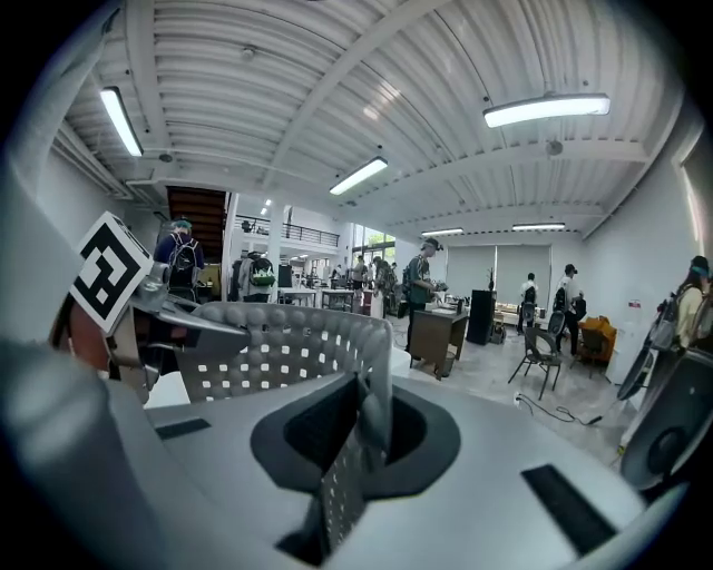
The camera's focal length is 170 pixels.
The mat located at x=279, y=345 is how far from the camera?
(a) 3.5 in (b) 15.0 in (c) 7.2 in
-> (c) 7.2 in
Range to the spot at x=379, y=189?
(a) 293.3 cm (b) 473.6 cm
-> (a) 293.3 cm
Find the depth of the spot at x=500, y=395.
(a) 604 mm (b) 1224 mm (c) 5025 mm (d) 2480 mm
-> (b) 1224 mm
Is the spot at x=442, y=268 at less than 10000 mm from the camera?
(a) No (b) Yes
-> (b) Yes
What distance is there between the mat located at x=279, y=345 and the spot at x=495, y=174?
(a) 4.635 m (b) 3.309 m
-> (b) 3.309 m
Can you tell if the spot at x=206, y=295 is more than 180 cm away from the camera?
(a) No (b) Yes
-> (b) Yes
